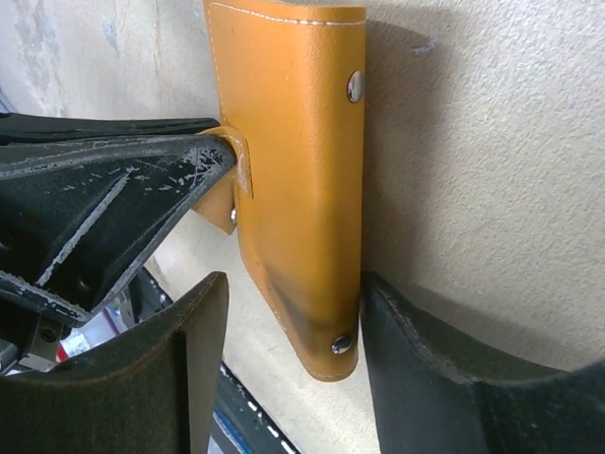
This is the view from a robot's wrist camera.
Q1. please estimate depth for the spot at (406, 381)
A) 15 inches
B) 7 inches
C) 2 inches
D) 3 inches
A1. D

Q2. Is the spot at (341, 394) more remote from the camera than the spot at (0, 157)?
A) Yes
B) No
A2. A

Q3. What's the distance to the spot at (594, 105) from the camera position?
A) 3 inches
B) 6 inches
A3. A

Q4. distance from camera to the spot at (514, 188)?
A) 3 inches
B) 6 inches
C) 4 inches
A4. C

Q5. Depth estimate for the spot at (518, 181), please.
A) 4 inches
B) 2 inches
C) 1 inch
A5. A

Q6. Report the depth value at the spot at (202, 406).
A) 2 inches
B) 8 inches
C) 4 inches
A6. C

